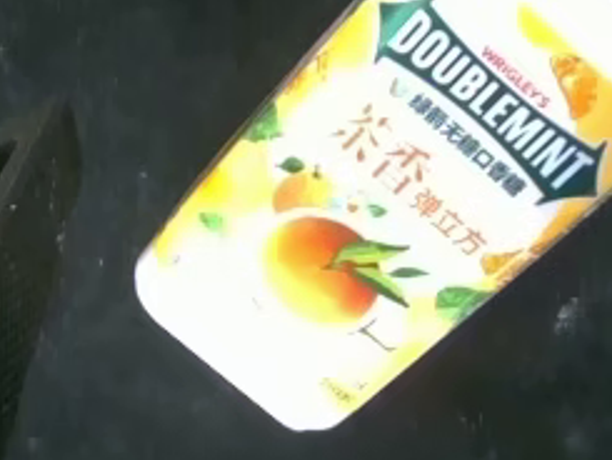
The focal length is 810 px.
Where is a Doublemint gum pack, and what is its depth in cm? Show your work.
Pixel: (408, 181)
Opposite edges: (295, 72), (510, 281)
Size in pixels = sqrt((510 - 295)**2 + (281 - 72)**2) = 300 px
Real size ~ 4.1 cm
Distance from the camera = focal length * real size / size in pixels = 810 * 4.1 / 300 = 11.1 cm
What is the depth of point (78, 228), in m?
0.169
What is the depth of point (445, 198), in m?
0.109
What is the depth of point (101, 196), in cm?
16.5
